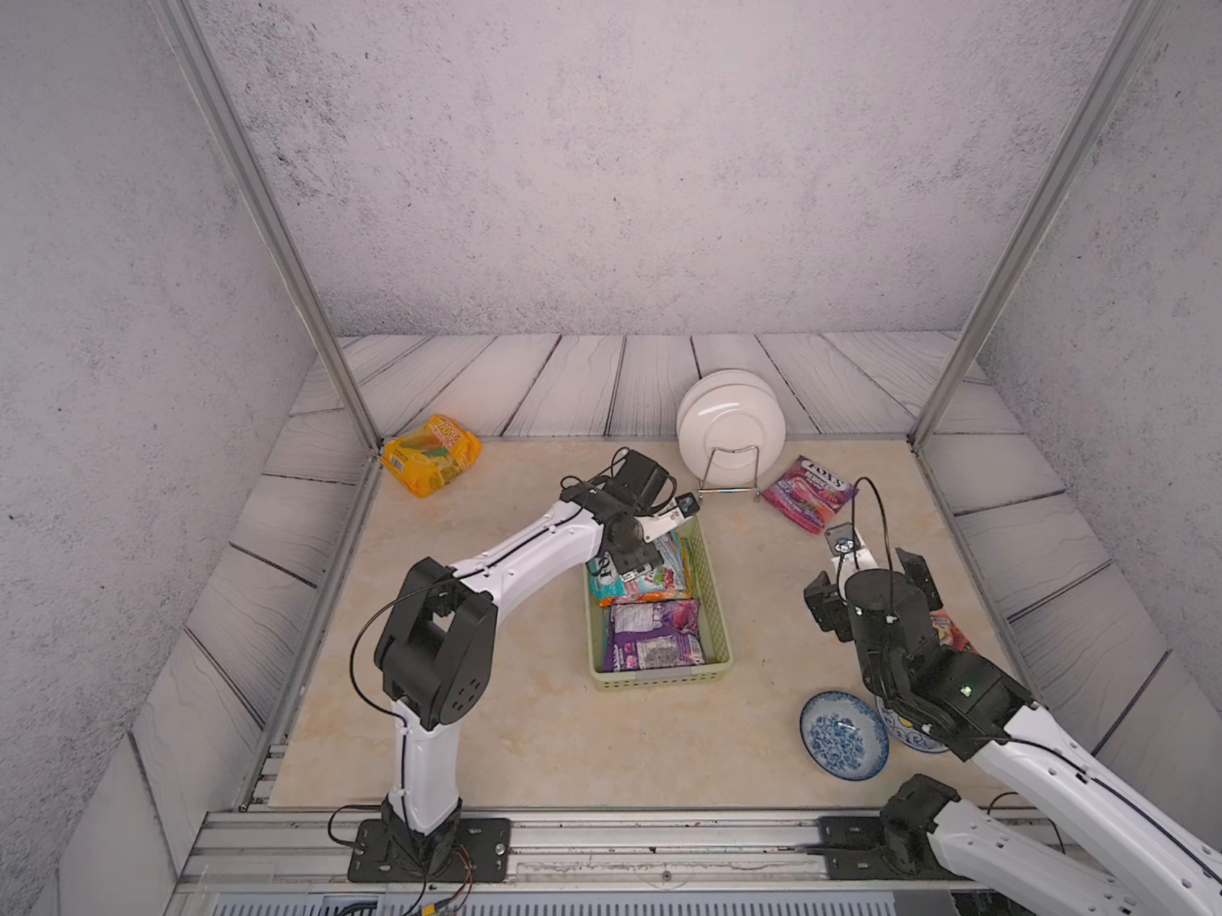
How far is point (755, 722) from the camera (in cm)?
85.5
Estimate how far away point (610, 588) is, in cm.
93.4
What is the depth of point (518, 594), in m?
0.557
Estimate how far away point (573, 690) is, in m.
0.887
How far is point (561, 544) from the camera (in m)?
0.604
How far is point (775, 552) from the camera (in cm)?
105.6
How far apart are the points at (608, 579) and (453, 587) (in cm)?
43.6
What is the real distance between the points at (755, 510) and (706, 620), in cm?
26.4
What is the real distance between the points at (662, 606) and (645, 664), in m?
0.099
